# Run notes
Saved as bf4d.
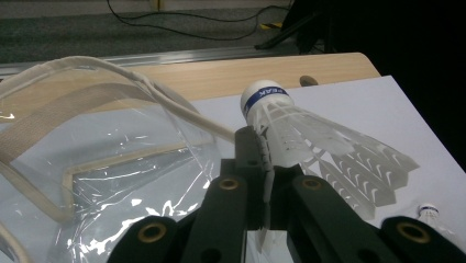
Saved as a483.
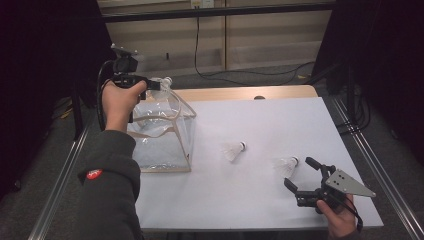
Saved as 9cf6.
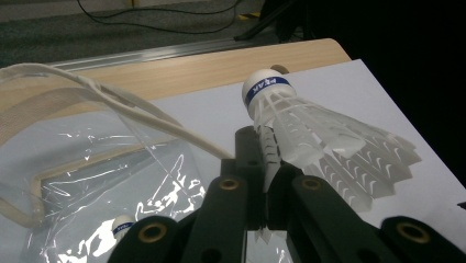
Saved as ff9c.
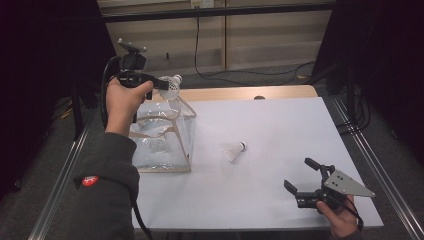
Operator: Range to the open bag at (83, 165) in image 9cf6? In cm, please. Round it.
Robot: 33 cm
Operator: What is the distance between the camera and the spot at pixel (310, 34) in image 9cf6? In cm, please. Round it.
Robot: 153 cm
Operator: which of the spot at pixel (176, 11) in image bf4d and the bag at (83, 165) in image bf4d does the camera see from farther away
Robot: the spot at pixel (176, 11) in image bf4d
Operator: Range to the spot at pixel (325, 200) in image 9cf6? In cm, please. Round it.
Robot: 6 cm
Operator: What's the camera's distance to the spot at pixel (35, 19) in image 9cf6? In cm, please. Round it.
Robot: 118 cm
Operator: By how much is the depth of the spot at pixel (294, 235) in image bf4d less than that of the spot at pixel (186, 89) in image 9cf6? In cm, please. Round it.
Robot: 38 cm
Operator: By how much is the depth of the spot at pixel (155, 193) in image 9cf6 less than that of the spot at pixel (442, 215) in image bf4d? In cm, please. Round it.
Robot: 10 cm
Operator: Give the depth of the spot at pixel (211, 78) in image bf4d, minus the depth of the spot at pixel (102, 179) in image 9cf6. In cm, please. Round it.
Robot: 14 cm
